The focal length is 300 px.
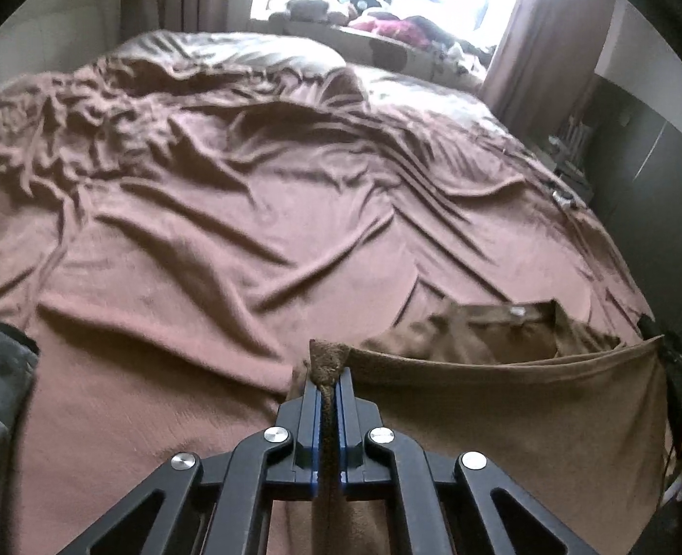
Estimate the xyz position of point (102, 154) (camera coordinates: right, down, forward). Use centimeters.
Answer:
(-35.9, -19.7, 32.2)

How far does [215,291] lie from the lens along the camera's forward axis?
0.739 feet

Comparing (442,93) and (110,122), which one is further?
(442,93)

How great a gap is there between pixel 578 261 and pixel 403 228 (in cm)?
40.3

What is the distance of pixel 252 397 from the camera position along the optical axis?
0.18 m

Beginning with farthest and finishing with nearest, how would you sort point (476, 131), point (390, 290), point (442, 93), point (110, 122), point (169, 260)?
point (442, 93)
point (476, 131)
point (110, 122)
point (390, 290)
point (169, 260)

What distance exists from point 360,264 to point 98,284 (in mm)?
258

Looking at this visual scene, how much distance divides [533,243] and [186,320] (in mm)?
514

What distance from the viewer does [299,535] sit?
122mm

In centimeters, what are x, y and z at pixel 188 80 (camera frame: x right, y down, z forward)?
(-33.0, -45.0, 50.0)

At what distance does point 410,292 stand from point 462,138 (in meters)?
0.51

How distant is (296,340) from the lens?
0.738 feet

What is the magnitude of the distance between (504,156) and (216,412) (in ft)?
2.70

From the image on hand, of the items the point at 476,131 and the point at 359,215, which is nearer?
the point at 359,215

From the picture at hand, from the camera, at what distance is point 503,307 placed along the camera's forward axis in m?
0.29

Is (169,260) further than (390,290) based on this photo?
No

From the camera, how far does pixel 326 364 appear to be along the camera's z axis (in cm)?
11.5

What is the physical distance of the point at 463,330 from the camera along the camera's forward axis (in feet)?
0.84

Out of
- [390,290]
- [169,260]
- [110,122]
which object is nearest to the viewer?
[169,260]

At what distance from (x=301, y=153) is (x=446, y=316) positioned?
314mm

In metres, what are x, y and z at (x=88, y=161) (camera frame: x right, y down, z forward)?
(-0.379, -0.187, 0.310)

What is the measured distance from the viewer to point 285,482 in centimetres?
5.9

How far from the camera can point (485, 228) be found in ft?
1.38
